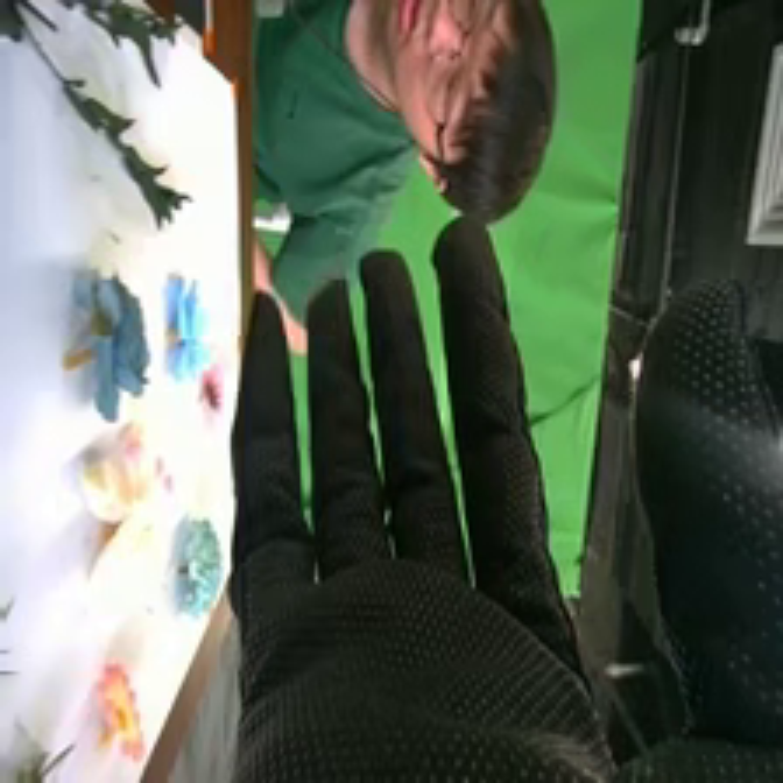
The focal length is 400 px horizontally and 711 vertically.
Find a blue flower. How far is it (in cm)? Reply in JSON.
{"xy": [117, 344], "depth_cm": 21.1}
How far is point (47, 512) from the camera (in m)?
0.192
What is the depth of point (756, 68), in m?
2.011
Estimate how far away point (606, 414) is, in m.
2.977
